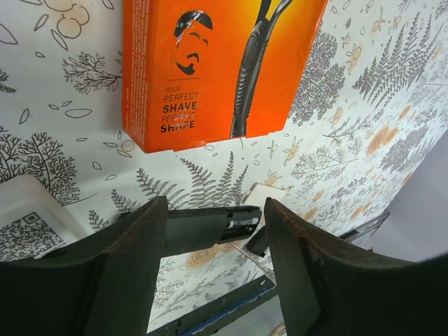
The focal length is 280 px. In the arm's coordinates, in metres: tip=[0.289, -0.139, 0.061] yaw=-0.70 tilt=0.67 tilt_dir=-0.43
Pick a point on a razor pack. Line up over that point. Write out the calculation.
Razor pack: pixel (211, 70)
Spot straight below the gripper: (174, 161)
Offset right in the picture ≈ 0.013 m
Offset up in the picture ≈ 0.064 m
Picture right, in the arm's axes = (cos(yaw), sin(yaw)) = (cos(-0.70), sin(-0.70)) = (0.765, -0.644)
Picture up, in the arm's axes = (-sin(yaw), cos(yaw)) = (0.644, 0.765)
Move = offset right × picture right + offset up × picture up = 0.013 × (0.765, -0.644) + 0.064 × (0.644, 0.765) = (0.051, 0.041) m
Goal = tip + move = (0.289, -0.139) + (0.051, 0.041) = (0.340, -0.098) m
Distance to move = √(0.051² + 0.041²) = 0.065 m
Lined up before moving (within 0.02 m)? 0.065 ≥ 0.02, so no
